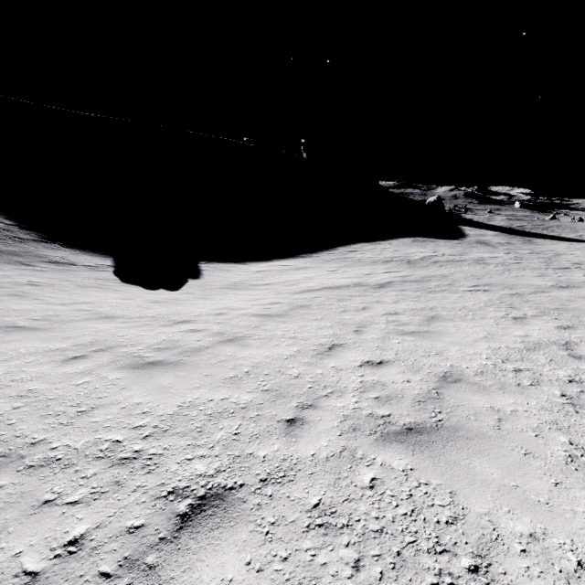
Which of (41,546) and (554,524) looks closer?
(41,546)

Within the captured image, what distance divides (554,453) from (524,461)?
411 mm

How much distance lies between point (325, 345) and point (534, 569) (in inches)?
173

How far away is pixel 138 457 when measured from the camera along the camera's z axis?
286cm

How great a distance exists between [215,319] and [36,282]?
841cm

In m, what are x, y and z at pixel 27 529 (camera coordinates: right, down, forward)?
(-1.90, 1.70, 2.10)

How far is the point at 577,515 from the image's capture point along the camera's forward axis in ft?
7.73

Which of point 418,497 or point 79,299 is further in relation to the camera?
point 79,299

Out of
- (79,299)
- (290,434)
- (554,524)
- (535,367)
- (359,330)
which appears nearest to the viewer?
(554,524)

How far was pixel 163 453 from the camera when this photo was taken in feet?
9.60

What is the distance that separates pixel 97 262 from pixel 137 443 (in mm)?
17827

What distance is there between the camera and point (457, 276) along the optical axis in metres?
15.4

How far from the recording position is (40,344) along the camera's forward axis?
18.7ft

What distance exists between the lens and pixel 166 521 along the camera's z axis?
7.30 feet

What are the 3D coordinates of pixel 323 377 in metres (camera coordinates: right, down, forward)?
(0.49, 1.38, 4.73)

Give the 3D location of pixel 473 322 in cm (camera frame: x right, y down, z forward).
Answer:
(495, 81, 798)

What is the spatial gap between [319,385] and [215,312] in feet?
18.2

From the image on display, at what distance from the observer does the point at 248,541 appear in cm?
211

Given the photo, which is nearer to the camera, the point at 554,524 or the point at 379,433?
the point at 554,524

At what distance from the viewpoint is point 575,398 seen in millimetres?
4125

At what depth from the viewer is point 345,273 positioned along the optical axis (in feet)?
58.7

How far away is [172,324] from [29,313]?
12.7 ft

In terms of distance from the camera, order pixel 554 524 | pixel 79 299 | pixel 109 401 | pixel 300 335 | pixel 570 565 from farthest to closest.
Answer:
pixel 79 299 → pixel 300 335 → pixel 109 401 → pixel 554 524 → pixel 570 565
